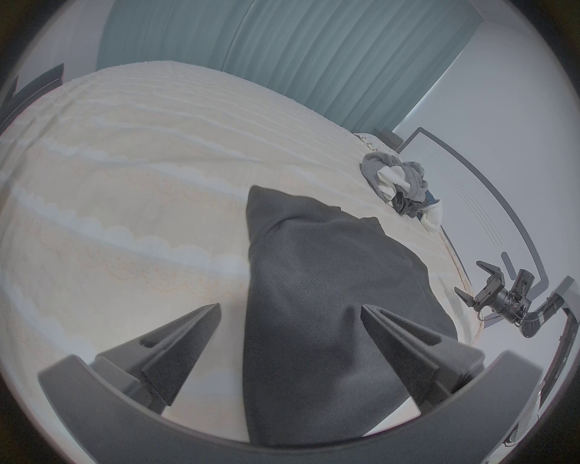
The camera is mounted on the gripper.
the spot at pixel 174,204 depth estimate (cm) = 10.6
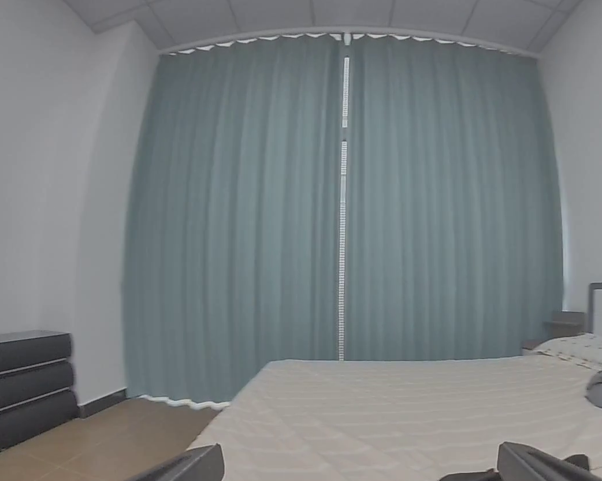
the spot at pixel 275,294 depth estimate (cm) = 197.4
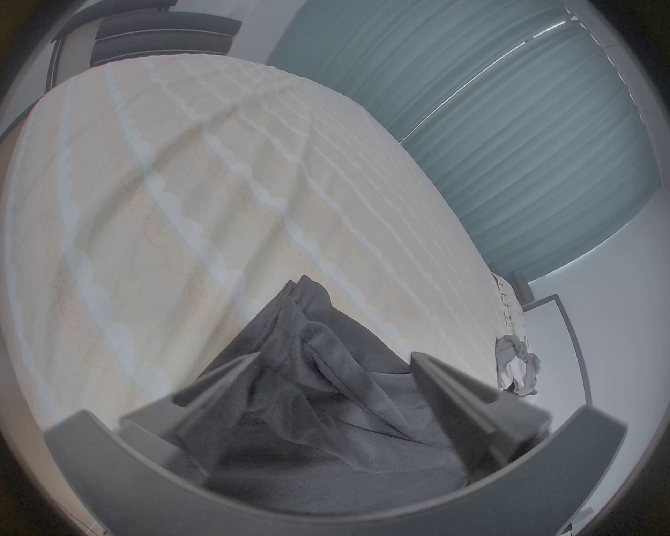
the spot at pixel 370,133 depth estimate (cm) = 55.7
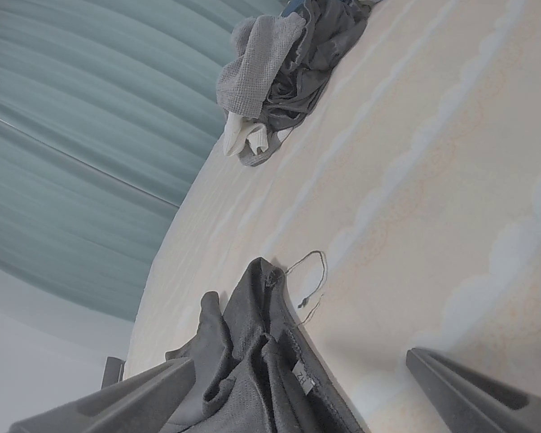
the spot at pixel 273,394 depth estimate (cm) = 10.0
